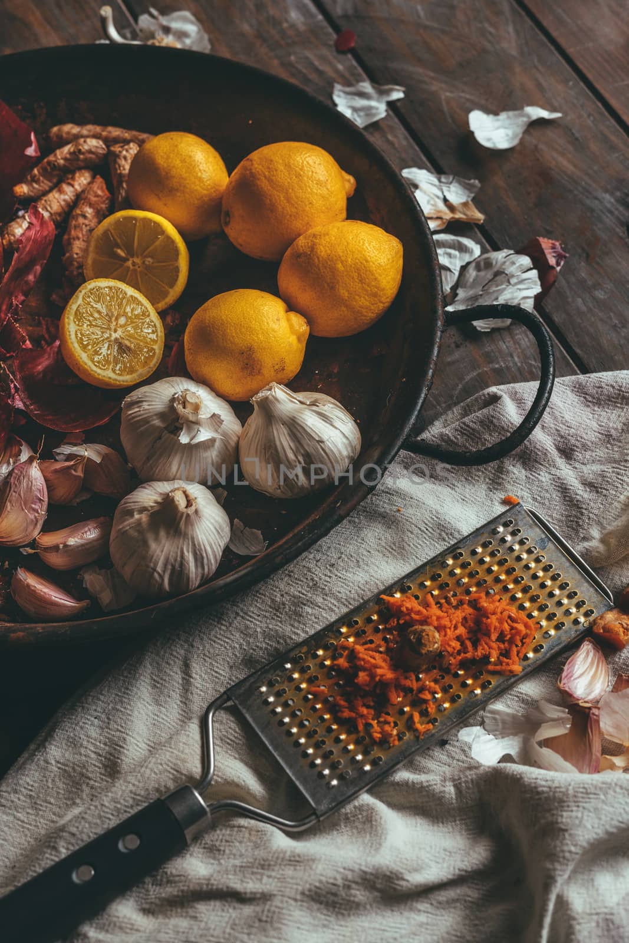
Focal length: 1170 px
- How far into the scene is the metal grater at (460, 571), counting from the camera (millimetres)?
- 549 millimeters
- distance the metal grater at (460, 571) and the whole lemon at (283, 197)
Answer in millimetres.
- 196 millimeters
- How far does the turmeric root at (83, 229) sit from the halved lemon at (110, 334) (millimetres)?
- 72 millimeters
